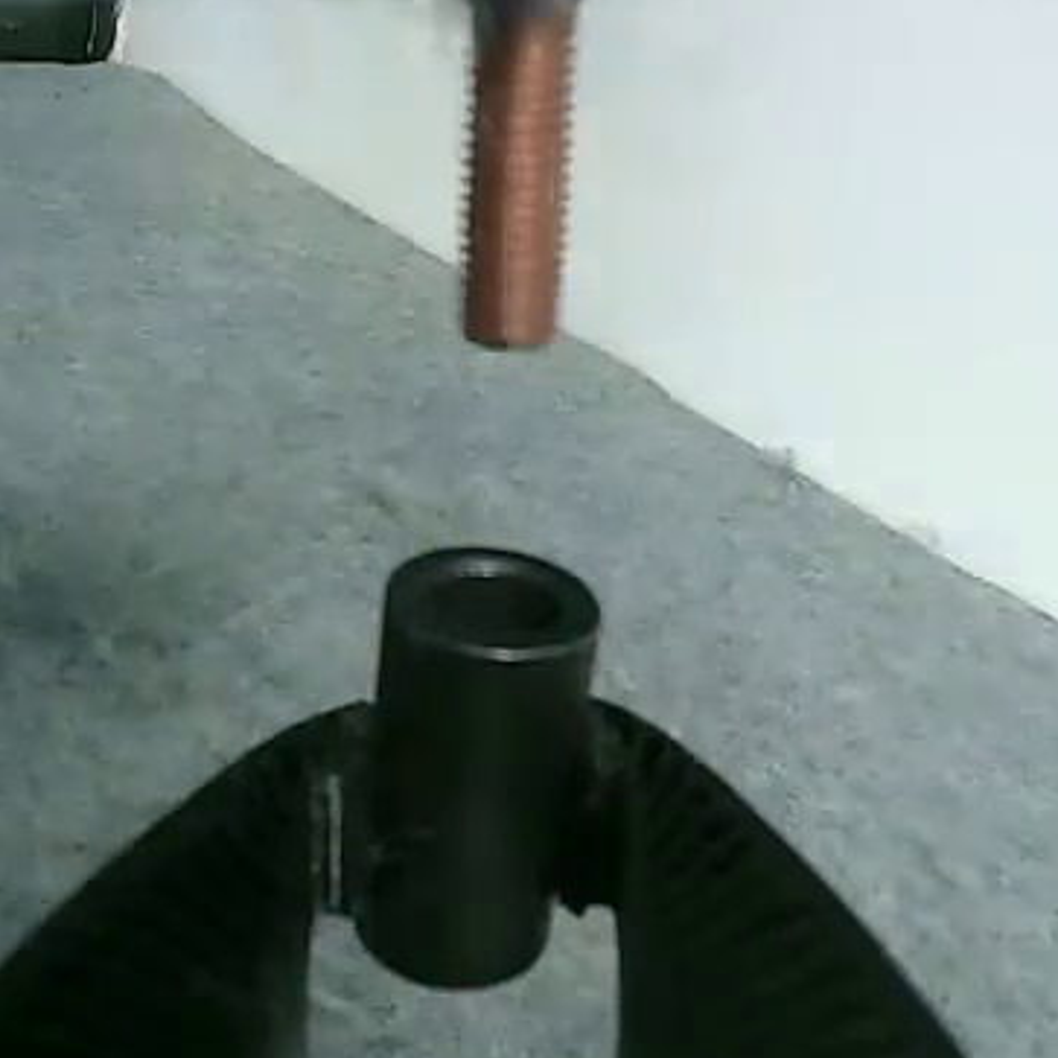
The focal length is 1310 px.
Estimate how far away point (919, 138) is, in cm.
45.9
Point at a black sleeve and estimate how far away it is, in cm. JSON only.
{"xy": [482, 762], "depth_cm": 11.1}
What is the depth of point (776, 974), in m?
0.091
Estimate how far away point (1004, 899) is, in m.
0.332
